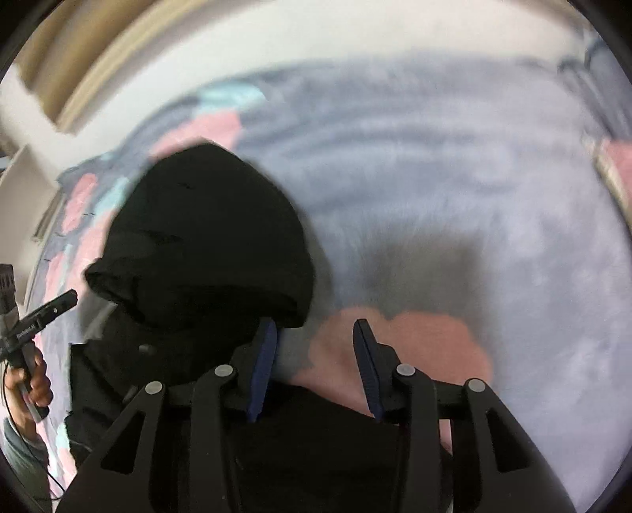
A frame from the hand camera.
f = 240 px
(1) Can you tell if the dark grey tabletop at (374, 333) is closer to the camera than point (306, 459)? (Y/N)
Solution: This photo doesn't show any dark grey tabletop.
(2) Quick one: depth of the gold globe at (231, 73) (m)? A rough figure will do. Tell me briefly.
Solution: No gold globe in view, so I can't say.
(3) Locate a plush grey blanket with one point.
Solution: (454, 205)
